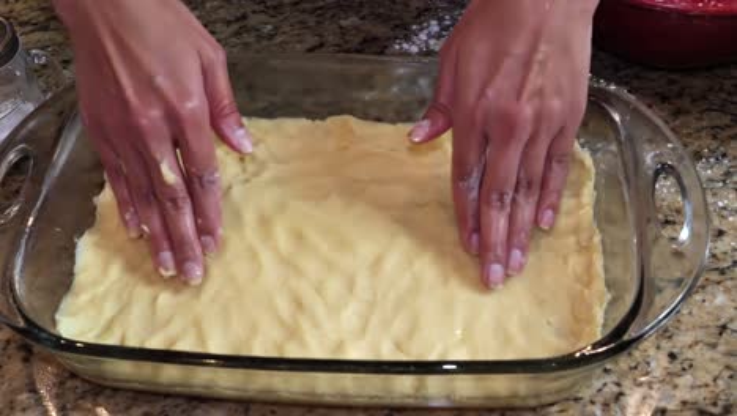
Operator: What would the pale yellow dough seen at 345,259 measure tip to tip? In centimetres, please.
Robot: 29.1
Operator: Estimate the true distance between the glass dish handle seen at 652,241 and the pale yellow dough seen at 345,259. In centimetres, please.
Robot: 16.9
